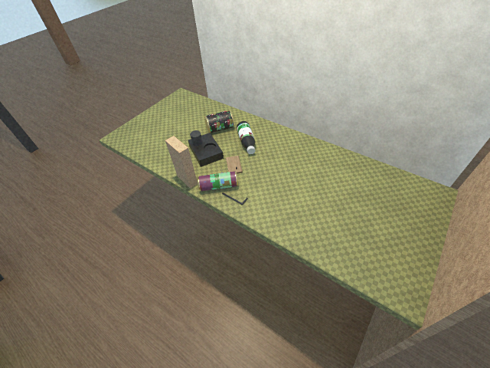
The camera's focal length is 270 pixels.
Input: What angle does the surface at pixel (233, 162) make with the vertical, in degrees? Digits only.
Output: 89
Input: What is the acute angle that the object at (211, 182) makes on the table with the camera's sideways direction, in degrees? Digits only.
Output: 8
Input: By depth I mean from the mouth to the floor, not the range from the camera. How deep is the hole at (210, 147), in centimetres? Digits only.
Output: 0.9
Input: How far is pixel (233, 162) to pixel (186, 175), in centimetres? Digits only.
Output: 19.8
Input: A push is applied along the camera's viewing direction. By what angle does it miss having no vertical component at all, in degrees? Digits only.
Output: 49
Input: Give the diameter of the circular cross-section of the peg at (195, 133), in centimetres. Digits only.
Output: 4.1
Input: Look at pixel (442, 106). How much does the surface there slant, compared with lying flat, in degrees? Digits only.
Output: 90
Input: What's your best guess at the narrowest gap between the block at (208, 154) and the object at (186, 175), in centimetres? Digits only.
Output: 5.8
